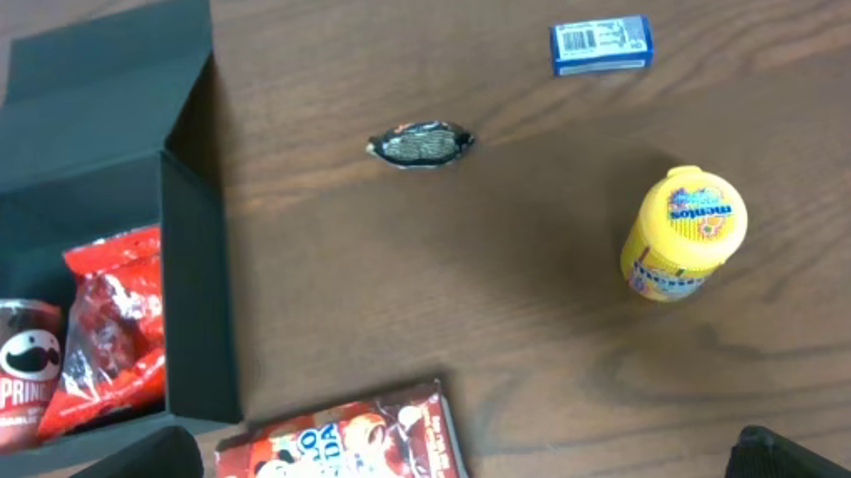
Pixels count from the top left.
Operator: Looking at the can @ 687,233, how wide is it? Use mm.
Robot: About 55 mm, judging by the image.
